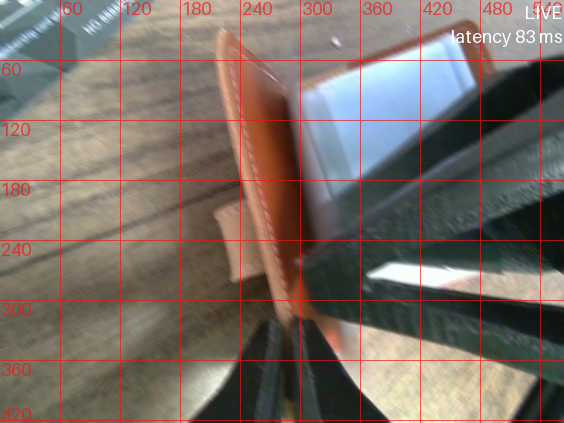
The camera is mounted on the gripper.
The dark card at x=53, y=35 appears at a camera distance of one hundred eight millimetres.
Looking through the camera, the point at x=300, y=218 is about one hundred eleven millimetres away.
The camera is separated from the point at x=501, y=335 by seventy-one millimetres.
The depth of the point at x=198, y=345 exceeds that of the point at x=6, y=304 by twenty-three millimetres.
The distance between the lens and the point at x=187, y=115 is one hundred twenty-six millimetres.
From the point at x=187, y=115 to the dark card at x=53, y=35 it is forty-six millimetres.
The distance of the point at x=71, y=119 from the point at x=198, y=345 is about eighty-three millimetres.
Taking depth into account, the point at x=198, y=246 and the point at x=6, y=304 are fifty-five millimetres apart.
